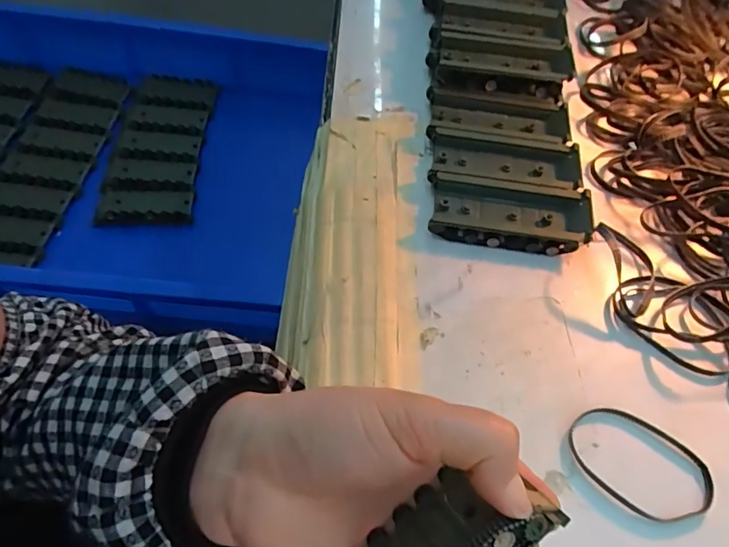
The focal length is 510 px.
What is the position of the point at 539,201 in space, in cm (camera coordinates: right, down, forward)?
(11.4, -4.6, 33.1)

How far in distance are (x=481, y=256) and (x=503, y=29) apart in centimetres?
20.9

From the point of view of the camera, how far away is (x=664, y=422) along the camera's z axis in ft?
0.830

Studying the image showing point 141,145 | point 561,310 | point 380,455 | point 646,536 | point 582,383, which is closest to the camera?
point 380,455

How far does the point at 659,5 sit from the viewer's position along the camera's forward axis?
444 mm

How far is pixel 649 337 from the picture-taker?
11.09 inches

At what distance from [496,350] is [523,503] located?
0.123 meters

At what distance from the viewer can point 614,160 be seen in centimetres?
36.5

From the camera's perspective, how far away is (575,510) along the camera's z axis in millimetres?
229

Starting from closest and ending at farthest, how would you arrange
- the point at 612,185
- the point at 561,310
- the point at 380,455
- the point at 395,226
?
the point at 380,455
the point at 561,310
the point at 395,226
the point at 612,185

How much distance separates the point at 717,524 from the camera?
222mm

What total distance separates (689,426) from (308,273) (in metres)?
0.222

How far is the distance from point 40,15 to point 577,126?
59.6cm

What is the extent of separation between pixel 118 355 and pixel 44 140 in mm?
467

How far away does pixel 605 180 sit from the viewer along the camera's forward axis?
35.8 centimetres

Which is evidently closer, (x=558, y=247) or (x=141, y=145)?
(x=558, y=247)

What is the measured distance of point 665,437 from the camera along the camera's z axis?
0.247 metres

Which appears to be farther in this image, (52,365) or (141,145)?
(141,145)

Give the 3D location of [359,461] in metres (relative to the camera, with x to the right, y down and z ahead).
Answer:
(-0.002, 0.061, 0.164)

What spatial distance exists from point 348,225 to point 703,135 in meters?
0.254

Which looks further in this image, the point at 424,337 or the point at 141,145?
the point at 141,145

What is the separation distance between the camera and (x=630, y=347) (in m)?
0.279

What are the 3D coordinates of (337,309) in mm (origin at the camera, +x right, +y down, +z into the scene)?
(-14, 20, 287)
